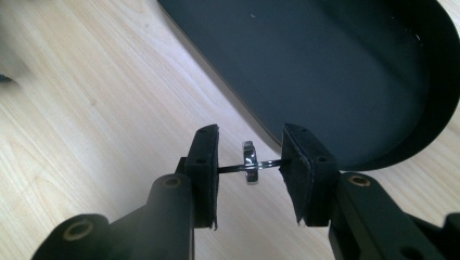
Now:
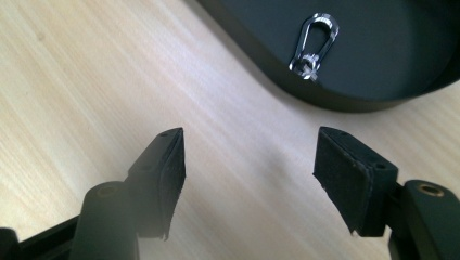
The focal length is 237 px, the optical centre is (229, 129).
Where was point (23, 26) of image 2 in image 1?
[79, 93]
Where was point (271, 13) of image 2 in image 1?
[275, 81]
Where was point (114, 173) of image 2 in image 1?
hidden
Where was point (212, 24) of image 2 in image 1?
[226, 91]
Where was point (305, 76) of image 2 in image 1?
hidden
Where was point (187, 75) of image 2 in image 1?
hidden
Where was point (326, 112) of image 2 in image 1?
hidden
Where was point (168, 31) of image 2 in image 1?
[192, 98]
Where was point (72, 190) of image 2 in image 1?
hidden
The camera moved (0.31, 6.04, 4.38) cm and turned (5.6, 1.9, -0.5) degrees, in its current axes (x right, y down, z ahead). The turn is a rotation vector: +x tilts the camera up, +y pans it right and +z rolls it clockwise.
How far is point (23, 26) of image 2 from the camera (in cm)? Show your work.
Match in image 1: (79, 93)
Lens distortion: small
Without the rotation = (79, 93) rotated by (-5.6, -1.9, 0.5) degrees = (70, 115)
Parallax in y = 115 - 26 = 89 px
Pixels from centre = 115 - 129 = -14 px
Depth = (focal length × move down - pixels from centre × move ahead) / parallax = (237 × 6.04 - (-14) × 4.38) / 89 = (1431.48 - (-61.32)) / 89 = 1492.8 / 89 = 16.8 cm
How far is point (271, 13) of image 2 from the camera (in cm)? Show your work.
Match in image 1: (275, 81)
Lens distortion: small
Without the rotation = (275, 81) rotated by (-5.6, -1.9, 0.5) degrees = (267, 105)
Parallax in y = 105 - 13 = 92 px
Pixels from centre = 105 - 129 = -24 px
Depth = (focal length × move down - pixels from centre × move ahead) / parallax = (237 × 6.04 - (-24) × 4.38) / 92 = (1431.48 - (-105.12)) / 92 = 1536.6 / 92 = 16.7 cm
